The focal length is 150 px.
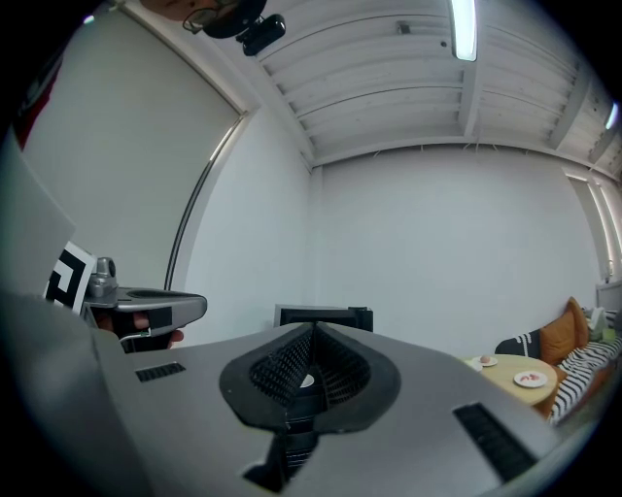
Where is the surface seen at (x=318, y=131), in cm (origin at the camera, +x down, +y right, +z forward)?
(-151.6, 5.3, 156.8)

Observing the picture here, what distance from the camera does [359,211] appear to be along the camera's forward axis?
1543mm

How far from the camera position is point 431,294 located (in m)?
1.035

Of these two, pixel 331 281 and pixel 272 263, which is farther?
pixel 331 281

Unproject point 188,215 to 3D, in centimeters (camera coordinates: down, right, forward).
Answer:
(-22.1, -78.8, 73.8)

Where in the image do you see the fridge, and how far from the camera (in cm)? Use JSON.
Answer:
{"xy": [321, 316], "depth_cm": 64.4}

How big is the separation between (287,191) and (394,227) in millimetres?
1114

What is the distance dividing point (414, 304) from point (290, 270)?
3.798 feet

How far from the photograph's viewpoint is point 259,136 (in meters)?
1.009

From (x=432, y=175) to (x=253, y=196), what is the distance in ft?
6.000

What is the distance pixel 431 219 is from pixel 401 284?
2.300 feet

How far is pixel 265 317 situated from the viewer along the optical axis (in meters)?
0.994

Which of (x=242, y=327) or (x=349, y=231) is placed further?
(x=349, y=231)

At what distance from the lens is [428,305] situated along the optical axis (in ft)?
3.351

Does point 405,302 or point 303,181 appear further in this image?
point 303,181

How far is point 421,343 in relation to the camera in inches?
37.43

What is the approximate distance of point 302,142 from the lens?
1568 millimetres

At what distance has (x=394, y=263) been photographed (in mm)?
1250
